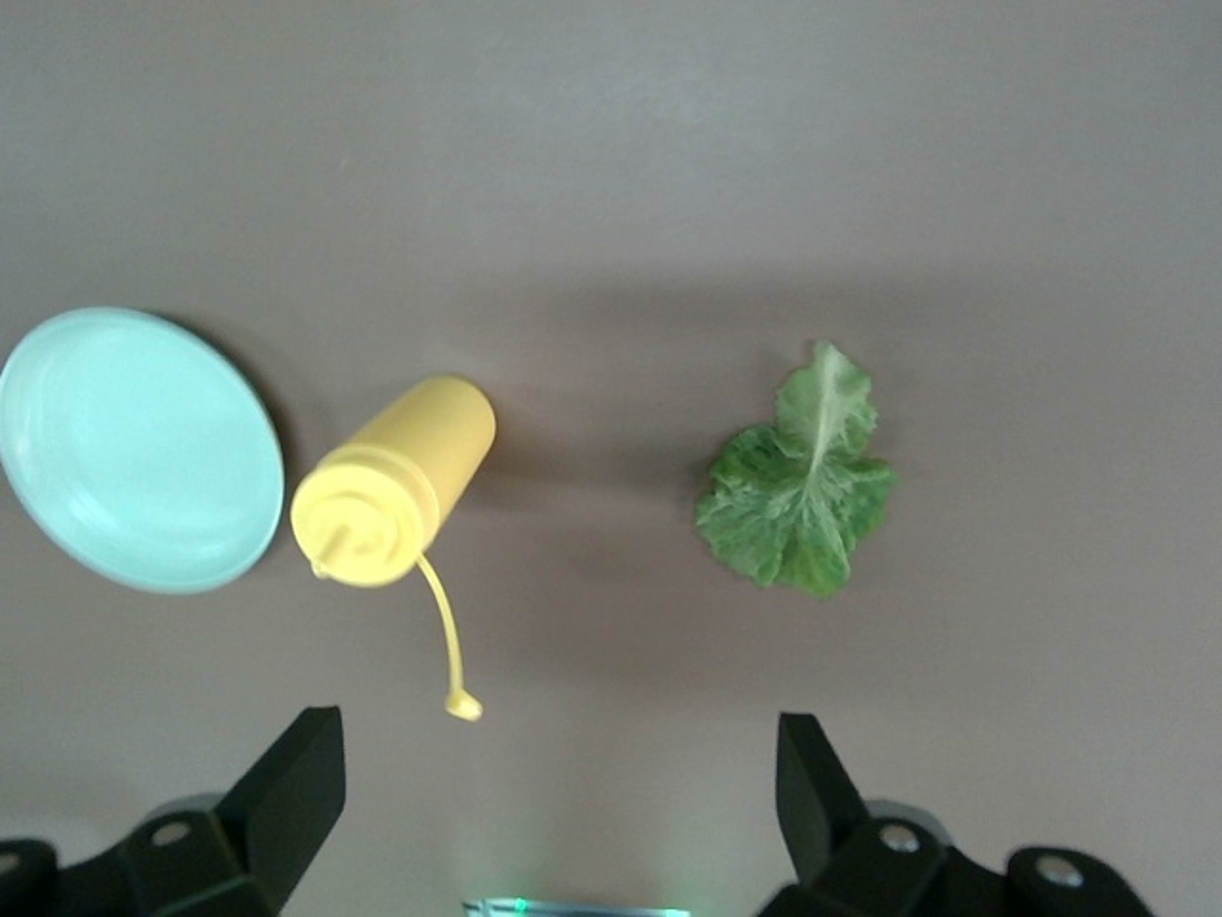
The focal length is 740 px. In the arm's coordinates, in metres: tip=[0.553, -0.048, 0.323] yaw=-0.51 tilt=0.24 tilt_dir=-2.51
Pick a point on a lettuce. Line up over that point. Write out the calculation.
Lettuce: pixel (800, 488)
Going straight down, the gripper lands at: (645, 386)
Error right in the picture: about 0.100 m
Error up in the picture: about -0.062 m
Picture right, in the arm's axes = (cos(yaw), sin(yaw)) = (cos(-0.51), sin(-0.51)) = (0.873, -0.488)
Picture up, in the arm's axes = (-sin(yaw), cos(yaw)) = (0.488, 0.873)
Move = error right * picture right + error up * picture up = 0.100 * (0.873, -0.488) + (-0.062) * (0.488, 0.873) = (0.057, -0.103) m
New position = tip + move = (0.553, -0.048) + (0.057, -0.103) = (0.610, -0.151) m
Distance to move = sqrt(0.057^2 + (-0.103)^2) = 0.118 m
Lined up before moving (within 0.02 m)? 0.118 >= 0.02, so no
